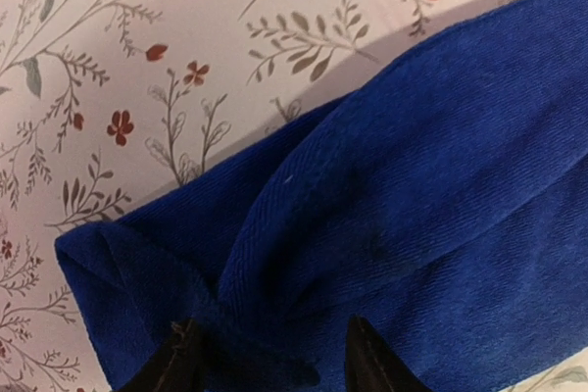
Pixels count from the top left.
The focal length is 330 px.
Lining the jaws up with the towel @ (418, 206) requires a translation of 4.8 centimetres right and 3.0 centimetres up.
Moving straight along its axis, the tool tip reaches the level of the towel @ (418, 206) after 2.6 centimetres.
